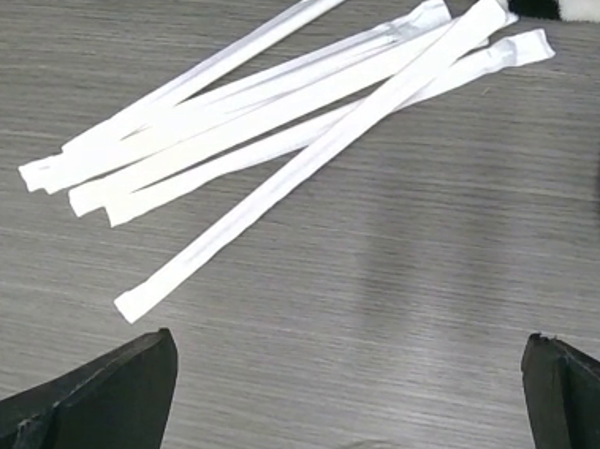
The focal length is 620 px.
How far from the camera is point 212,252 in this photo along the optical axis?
0.324 meters

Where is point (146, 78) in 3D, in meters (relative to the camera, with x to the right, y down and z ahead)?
(-0.078, -0.075, 0.337)

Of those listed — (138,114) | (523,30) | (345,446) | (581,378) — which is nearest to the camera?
(581,378)

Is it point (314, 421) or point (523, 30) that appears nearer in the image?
point (523, 30)

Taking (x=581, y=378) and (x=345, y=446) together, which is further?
(x=345, y=446)

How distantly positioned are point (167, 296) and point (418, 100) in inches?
6.42

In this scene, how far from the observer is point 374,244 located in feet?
0.993

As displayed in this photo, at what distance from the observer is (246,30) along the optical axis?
0.322 meters

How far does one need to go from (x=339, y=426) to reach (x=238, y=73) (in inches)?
7.26

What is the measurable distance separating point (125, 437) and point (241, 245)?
204mm

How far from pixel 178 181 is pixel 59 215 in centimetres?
7.4

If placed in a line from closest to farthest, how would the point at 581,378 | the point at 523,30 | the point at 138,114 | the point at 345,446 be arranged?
the point at 581,378 < the point at 523,30 < the point at 345,446 < the point at 138,114

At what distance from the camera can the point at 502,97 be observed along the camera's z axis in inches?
11.33

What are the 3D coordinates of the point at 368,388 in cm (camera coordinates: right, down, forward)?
(3.4, 8.2, 30.2)

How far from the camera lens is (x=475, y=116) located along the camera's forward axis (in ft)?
0.954

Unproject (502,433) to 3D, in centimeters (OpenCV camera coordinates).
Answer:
(9.7, 10.1, 28.4)

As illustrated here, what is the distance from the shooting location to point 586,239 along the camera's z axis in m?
0.276

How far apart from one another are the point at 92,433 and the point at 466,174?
0.740ft

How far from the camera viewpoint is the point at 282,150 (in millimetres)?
312

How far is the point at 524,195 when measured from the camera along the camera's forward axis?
0.284 metres

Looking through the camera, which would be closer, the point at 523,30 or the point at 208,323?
the point at 523,30

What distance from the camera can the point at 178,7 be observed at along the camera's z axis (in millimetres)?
333

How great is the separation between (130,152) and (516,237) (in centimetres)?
19.9
